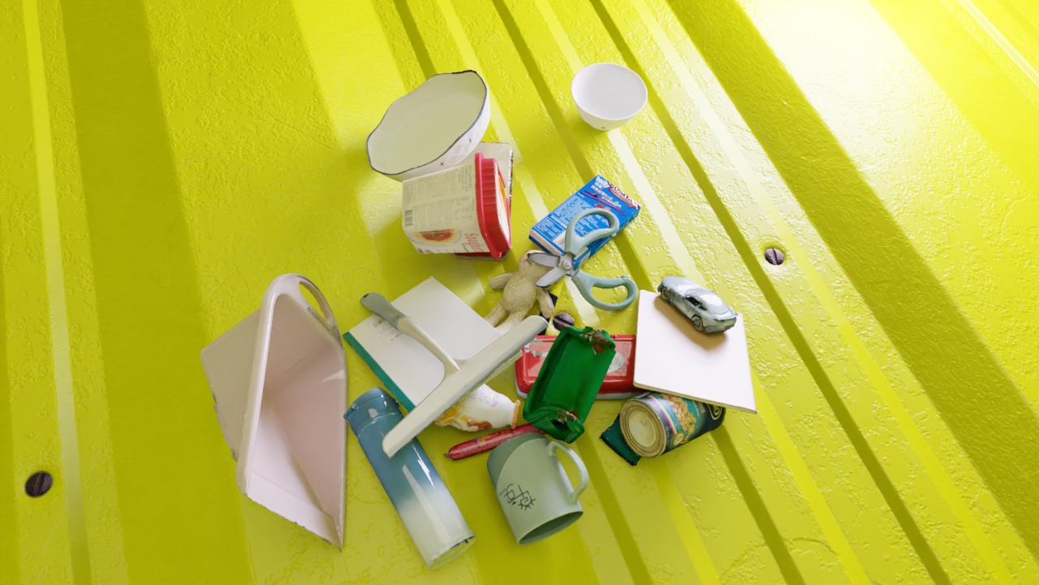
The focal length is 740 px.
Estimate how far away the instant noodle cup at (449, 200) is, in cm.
95.8
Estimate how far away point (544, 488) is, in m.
0.815
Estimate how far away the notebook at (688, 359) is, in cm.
95.1
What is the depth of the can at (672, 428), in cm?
90.0
